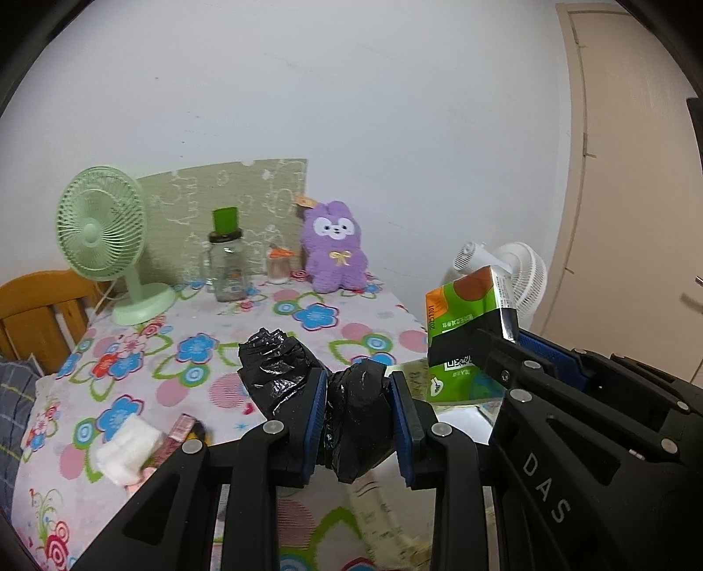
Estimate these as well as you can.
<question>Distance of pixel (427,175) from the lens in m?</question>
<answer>0.674 m</answer>
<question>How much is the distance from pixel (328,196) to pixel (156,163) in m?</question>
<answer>0.445 m</answer>
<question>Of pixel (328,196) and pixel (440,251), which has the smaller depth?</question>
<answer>pixel (328,196)</answer>
